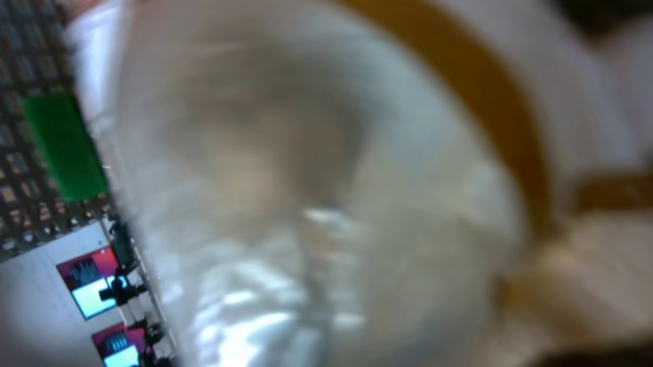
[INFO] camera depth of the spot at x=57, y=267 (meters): 2.67
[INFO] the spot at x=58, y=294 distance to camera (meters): 2.79
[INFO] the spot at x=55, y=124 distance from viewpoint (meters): 0.19
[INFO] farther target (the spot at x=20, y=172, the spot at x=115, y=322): spot at x=115, y=322
